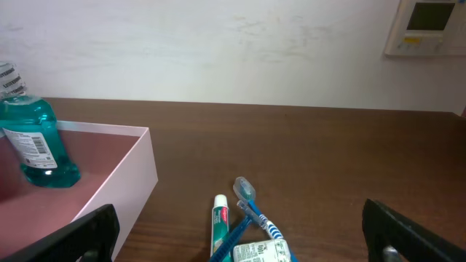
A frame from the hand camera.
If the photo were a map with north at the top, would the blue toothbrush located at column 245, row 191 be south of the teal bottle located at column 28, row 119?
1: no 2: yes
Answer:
2
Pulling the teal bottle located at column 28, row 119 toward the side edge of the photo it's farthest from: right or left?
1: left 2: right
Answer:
2
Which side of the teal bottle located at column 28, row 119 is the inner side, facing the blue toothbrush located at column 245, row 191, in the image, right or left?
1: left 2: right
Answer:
2
